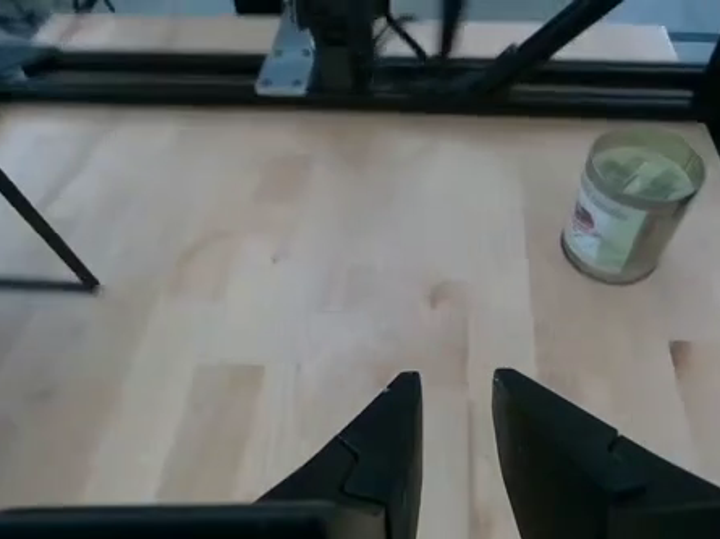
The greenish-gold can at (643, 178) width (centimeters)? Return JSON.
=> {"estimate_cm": 7.0}
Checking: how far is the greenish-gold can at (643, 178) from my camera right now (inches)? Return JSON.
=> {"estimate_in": 13.9}
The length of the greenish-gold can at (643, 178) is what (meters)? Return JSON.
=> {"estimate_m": 0.114}
